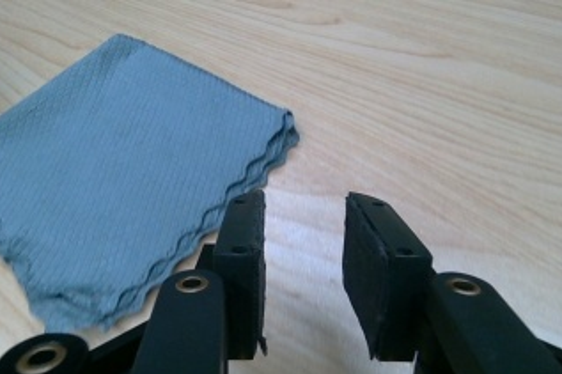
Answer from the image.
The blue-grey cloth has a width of 12.4 centimeters.
